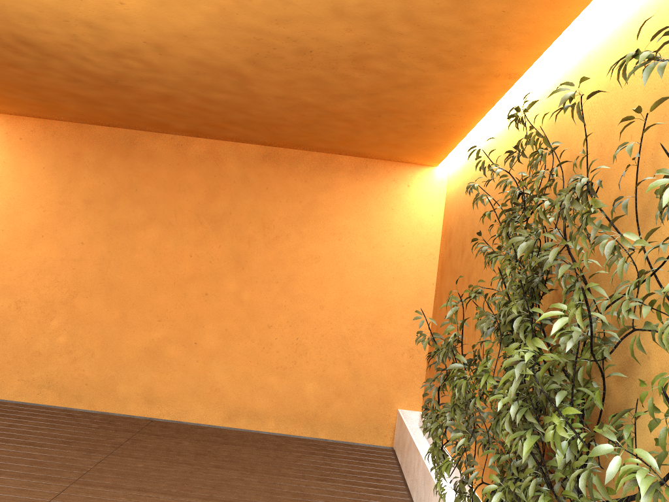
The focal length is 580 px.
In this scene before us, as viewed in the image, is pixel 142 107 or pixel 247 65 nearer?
pixel 247 65

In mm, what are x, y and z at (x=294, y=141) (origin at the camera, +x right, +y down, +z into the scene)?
(-399, -1105, 5848)

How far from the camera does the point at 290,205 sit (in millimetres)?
6190

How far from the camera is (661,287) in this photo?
1.80m

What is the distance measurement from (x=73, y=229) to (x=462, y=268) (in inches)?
160

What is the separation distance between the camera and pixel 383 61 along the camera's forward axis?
3.49m

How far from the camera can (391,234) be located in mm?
6179

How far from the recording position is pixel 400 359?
6.11 m

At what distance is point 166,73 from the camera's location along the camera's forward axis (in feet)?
13.8

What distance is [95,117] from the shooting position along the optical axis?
5.85m

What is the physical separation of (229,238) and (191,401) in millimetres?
1761

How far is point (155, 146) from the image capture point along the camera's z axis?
6.21 m

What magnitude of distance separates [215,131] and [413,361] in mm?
3130

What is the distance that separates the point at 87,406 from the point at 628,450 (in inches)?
224

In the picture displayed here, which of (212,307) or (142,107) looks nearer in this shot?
(142,107)

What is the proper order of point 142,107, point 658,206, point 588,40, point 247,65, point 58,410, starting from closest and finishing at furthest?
point 658,206, point 588,40, point 247,65, point 142,107, point 58,410

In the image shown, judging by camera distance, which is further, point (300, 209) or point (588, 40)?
point (300, 209)

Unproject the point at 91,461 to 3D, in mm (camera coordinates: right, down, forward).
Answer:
(-1919, 1661, 4582)

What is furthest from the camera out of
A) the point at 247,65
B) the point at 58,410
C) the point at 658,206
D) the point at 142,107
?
the point at 58,410

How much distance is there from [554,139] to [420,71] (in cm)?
94

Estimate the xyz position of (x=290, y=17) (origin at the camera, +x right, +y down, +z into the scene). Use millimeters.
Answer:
(-232, -1223, 3042)

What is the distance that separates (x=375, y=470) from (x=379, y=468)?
0.07 m

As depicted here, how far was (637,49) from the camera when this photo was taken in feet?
4.80
